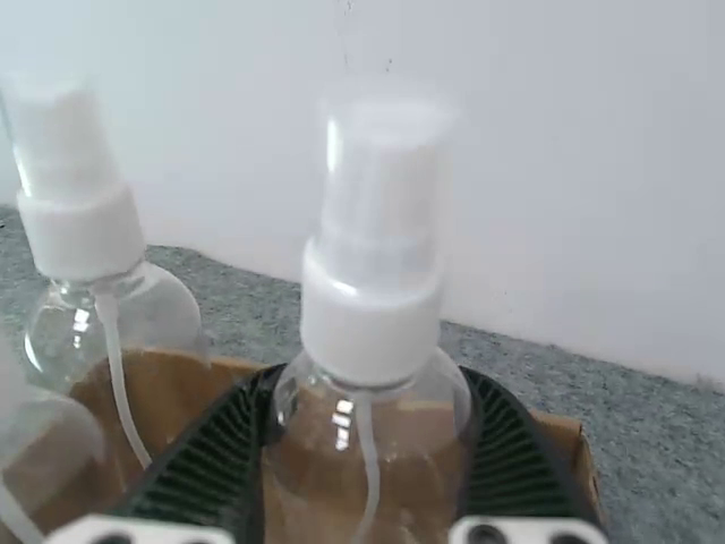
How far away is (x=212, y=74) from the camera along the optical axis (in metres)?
0.29

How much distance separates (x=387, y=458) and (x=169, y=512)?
0.04 m

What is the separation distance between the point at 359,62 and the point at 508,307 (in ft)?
0.51

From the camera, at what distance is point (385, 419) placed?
105 millimetres

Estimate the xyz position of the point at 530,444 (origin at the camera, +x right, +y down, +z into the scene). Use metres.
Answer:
(0.029, 0.032, 0.095)

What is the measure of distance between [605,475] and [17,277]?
1.189 feet

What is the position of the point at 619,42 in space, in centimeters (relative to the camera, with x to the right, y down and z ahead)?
(10.2, -9.6, 21.3)

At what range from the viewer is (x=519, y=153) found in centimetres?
24.9

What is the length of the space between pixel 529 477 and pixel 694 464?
0.618 feet

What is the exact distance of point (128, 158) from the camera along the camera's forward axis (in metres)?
0.35

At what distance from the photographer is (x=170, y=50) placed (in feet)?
0.97

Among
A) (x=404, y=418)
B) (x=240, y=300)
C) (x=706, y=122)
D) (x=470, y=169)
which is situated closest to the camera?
(x=404, y=418)

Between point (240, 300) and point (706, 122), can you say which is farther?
point (240, 300)

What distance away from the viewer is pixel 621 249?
0.25 meters

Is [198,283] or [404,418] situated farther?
[198,283]

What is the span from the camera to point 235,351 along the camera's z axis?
0.28 m

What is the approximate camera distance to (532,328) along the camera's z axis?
0.29 metres

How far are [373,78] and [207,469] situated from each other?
21.8cm

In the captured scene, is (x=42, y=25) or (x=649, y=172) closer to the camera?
(x=649, y=172)

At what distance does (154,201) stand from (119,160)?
0.115ft

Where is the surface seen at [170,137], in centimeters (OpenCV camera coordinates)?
(-12.9, -8.6, 32.6)

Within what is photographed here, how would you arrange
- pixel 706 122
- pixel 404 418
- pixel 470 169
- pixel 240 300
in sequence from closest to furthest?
pixel 404 418 < pixel 706 122 < pixel 470 169 < pixel 240 300

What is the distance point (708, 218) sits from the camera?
0.23m
